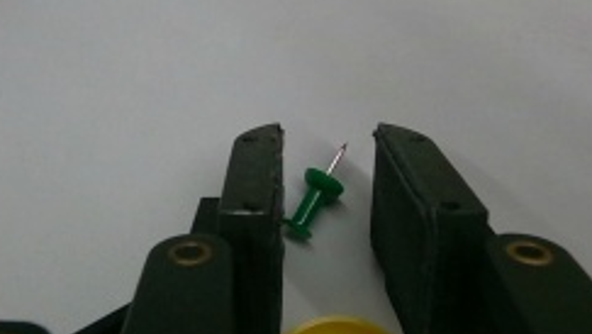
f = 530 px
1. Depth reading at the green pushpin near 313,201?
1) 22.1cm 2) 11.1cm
2) 11.1cm
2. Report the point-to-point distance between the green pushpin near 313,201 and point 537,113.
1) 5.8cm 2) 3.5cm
1) 5.8cm
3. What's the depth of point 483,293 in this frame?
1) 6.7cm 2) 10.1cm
1) 6.7cm
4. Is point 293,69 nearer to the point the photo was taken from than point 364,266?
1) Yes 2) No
2) No
